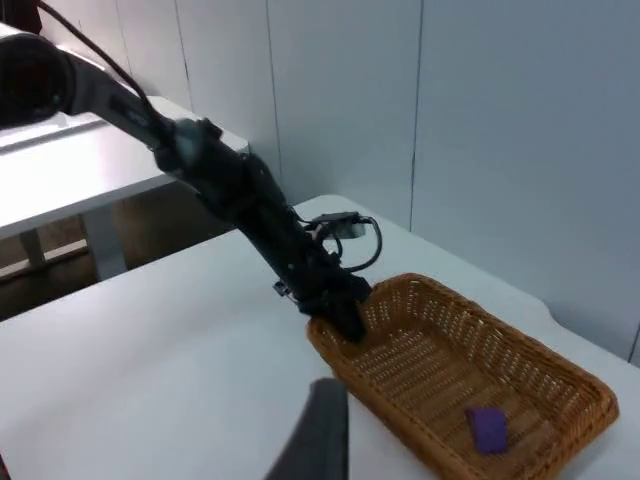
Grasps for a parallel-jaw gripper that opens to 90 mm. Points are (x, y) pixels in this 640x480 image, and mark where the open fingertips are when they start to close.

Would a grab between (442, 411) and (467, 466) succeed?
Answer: No

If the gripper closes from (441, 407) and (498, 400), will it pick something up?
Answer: No

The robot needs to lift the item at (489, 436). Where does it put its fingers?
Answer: [[461, 435], [510, 431]]

